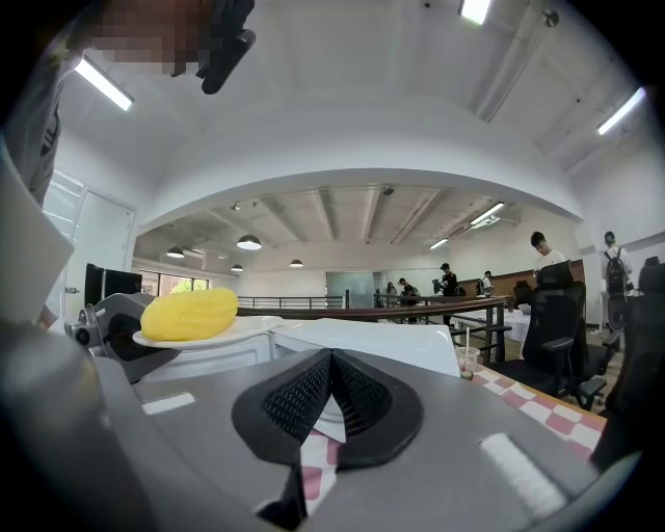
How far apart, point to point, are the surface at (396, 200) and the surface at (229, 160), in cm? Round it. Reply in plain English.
A string stretched from the surface at (396, 200) to the surface at (229, 160) would measure 363 centimeters.
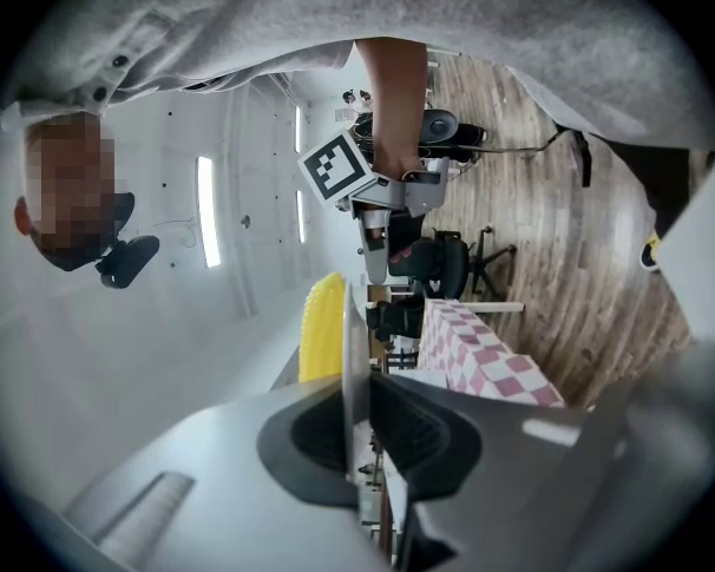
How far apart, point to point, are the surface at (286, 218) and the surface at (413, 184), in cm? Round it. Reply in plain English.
A string stretched from the surface at (286, 218) to the surface at (413, 184) would measure 468 centimeters.
